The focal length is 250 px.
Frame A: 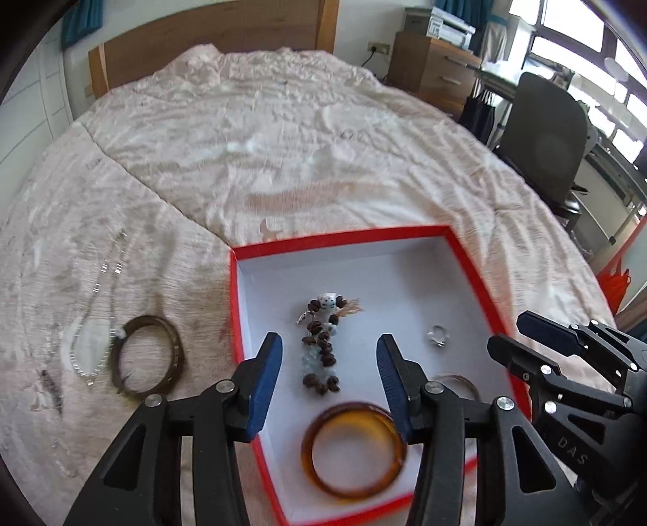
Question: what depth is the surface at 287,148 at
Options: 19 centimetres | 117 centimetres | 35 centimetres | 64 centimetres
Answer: 35 centimetres

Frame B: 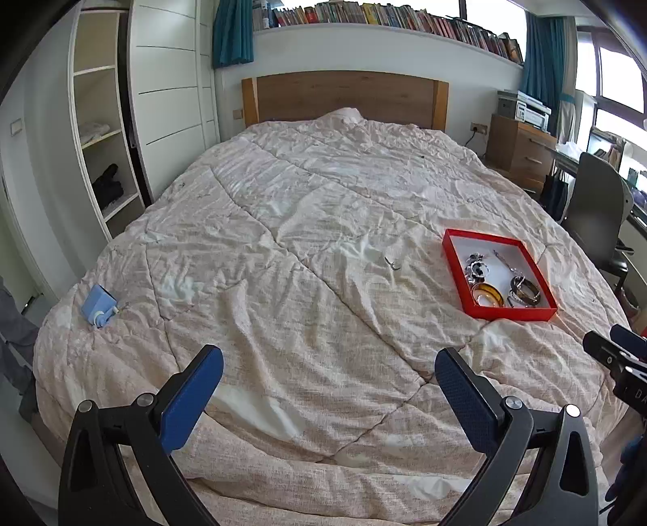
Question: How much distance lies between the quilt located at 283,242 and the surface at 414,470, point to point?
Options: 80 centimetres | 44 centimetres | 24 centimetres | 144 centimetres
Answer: 44 centimetres

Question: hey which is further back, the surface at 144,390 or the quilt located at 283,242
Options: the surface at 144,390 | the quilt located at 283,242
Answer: the quilt located at 283,242

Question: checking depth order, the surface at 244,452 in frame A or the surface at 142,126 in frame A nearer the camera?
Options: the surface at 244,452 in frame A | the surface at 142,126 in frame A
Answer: the surface at 244,452 in frame A

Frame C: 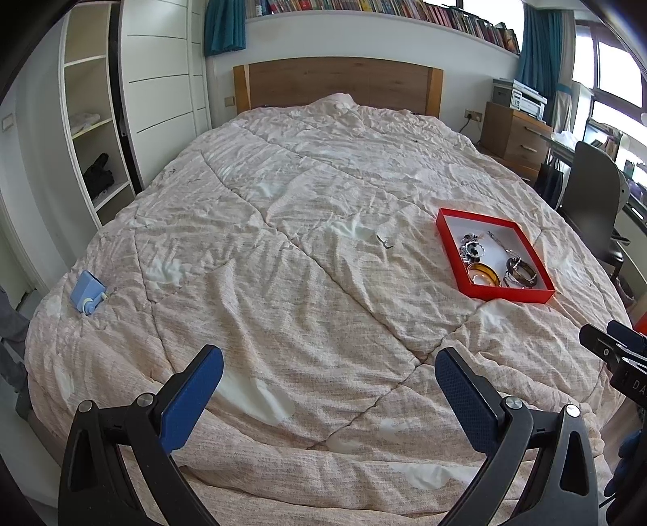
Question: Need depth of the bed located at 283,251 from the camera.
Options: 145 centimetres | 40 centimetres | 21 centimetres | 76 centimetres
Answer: 40 centimetres

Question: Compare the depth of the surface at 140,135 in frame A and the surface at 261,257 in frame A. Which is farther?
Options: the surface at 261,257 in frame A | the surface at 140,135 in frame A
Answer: the surface at 140,135 in frame A

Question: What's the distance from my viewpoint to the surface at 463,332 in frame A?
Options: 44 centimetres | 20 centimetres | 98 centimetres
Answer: 20 centimetres

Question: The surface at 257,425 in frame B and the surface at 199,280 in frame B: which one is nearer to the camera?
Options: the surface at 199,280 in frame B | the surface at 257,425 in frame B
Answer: the surface at 257,425 in frame B

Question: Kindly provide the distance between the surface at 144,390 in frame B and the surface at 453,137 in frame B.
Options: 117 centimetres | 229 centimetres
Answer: 229 centimetres

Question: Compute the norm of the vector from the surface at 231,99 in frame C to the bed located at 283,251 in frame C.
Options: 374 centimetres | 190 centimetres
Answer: 190 centimetres

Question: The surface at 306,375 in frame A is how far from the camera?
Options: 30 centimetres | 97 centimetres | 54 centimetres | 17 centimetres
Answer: 17 centimetres

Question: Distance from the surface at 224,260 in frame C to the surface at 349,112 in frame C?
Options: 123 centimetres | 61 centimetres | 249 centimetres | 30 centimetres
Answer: 123 centimetres

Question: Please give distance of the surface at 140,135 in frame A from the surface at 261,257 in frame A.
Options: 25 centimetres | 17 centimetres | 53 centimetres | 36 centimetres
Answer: 53 centimetres

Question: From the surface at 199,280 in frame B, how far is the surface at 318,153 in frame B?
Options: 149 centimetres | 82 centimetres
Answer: 82 centimetres

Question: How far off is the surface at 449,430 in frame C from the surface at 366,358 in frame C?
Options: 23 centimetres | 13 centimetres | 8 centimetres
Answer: 13 centimetres

